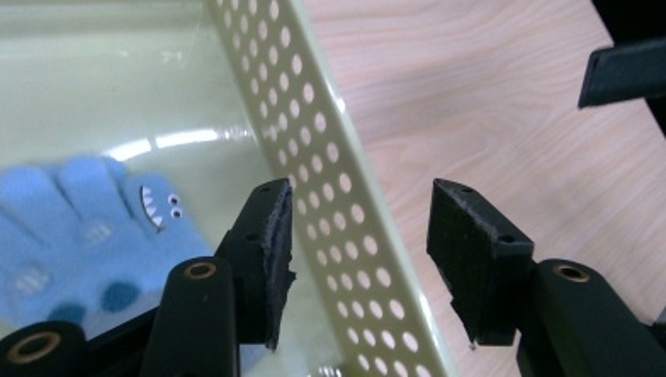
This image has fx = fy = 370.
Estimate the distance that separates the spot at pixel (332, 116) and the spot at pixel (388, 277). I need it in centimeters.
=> 7.4 centimetres
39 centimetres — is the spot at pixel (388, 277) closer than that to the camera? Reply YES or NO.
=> YES
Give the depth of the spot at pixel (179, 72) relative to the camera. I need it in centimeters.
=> 21.6 centimetres
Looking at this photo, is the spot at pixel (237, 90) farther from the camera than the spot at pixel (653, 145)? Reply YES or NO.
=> NO
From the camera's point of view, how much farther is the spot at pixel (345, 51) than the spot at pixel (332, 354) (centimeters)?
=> 6.6 centimetres
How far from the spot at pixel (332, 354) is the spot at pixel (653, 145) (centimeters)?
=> 50.6 centimetres
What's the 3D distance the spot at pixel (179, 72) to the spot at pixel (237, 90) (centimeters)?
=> 3.5 centimetres
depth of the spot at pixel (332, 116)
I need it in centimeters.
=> 16.2 centimetres
